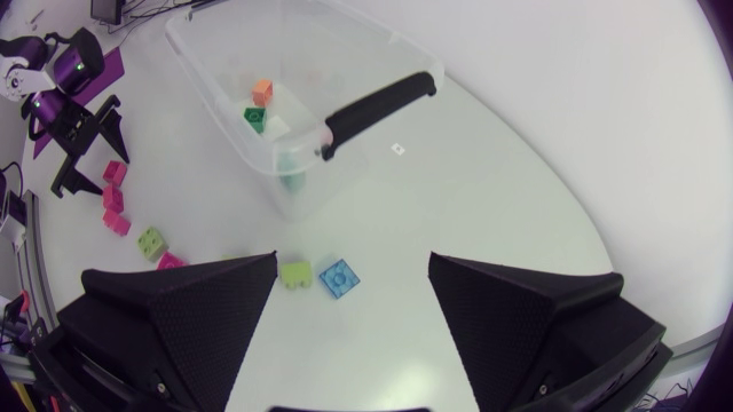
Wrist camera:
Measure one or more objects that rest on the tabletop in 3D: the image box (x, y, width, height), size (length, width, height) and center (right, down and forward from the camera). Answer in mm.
- lime green toy block: [137, 227, 31, 35]; [37, 36, 22]; [-255, 53, 236] mm

